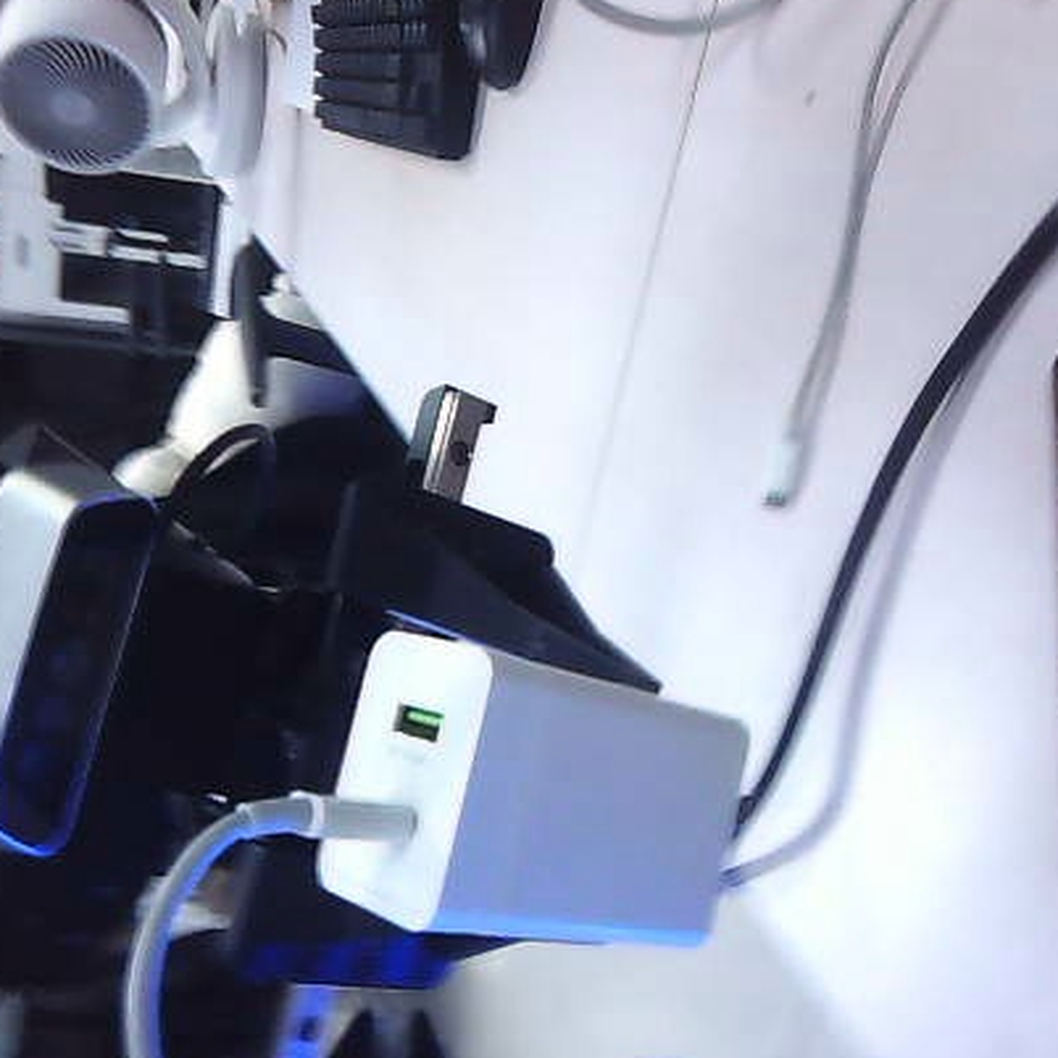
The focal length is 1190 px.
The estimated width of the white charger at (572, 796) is 4.4 centimeters.
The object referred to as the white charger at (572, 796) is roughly 7.6 centimeters long.
